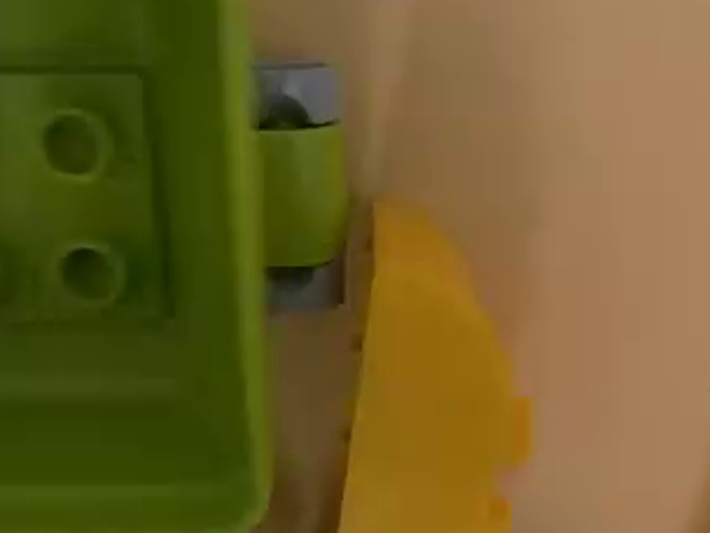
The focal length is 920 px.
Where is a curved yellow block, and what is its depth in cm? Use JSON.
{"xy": [437, 421], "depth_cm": 11.8}
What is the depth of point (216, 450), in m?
0.110
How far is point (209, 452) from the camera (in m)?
0.111
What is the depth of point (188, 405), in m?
0.118
